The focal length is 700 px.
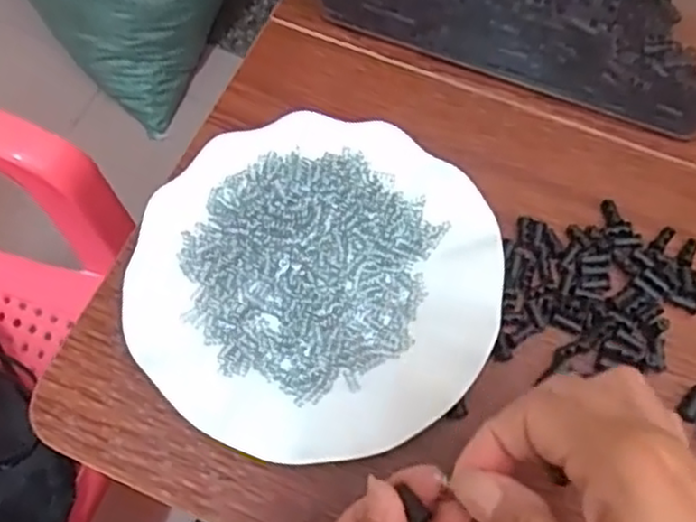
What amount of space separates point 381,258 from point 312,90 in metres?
0.128

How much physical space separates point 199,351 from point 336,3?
23.2 centimetres

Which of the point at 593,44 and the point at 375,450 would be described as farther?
the point at 593,44

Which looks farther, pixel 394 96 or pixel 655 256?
pixel 394 96

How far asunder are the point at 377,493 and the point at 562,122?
0.262 metres

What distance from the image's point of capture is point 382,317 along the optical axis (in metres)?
0.367

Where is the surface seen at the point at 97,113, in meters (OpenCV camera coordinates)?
(-0.376, -0.221, 1.052)

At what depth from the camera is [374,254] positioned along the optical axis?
0.379 metres

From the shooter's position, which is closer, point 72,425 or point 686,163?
point 72,425

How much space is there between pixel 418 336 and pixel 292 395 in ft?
0.232

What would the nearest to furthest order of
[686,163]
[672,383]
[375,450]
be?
[375,450]
[672,383]
[686,163]

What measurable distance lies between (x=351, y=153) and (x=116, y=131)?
0.772 m

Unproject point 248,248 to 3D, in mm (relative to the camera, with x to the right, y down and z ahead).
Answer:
(-53, -6, 374)

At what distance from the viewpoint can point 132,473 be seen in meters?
0.343

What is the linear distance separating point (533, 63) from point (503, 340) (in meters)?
0.166

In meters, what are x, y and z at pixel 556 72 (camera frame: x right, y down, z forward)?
(0.121, -0.110, 0.411)

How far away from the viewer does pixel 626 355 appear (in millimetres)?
359

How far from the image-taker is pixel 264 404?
33.9 cm

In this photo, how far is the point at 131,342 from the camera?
1.116 feet

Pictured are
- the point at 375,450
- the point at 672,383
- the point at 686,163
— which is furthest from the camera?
the point at 686,163

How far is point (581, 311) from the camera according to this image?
0.369 metres

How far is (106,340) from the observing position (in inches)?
14.58

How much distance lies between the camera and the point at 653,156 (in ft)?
1.372
